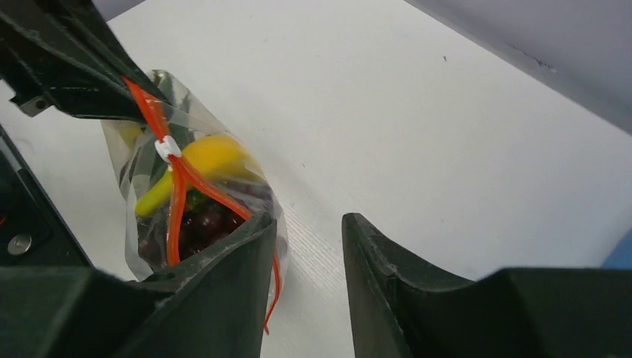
**For the spot at pixel <244, 42> and the spot at pixel <348, 312>, which is farther from the camera?**
That would be the spot at pixel <244, 42>.

**For this image, is the spot at pixel <365, 96> less than 1200 millimetres away from the camera? True or false?**
true

**Tell me the distance between the camera and the spot at pixel <551, 245>.**
Roughly 421 millimetres.

**Q: distance between the spot at pixel <365, 96> and the spot at pixel <551, 245>?**
It's about 338 millimetres.

**Does the spot at pixel <123, 115> or the spot at pixel <408, 76> sit farther from the camera?**
That would be the spot at pixel <408, 76>.

